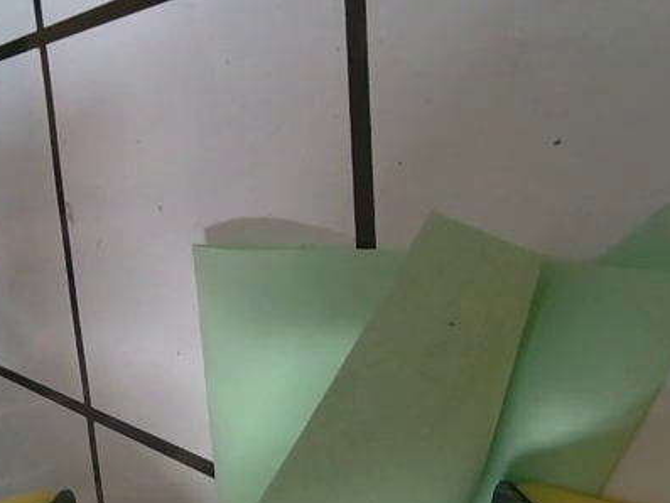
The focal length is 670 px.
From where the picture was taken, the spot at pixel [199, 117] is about 13 cm away.
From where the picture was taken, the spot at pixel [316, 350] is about 12 cm away.
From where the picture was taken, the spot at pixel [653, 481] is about 8 cm away.
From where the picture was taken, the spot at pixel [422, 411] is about 9 cm away.
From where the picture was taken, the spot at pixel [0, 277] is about 20 cm away.
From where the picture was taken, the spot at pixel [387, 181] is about 10 cm away.
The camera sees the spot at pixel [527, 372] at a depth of 9 cm.
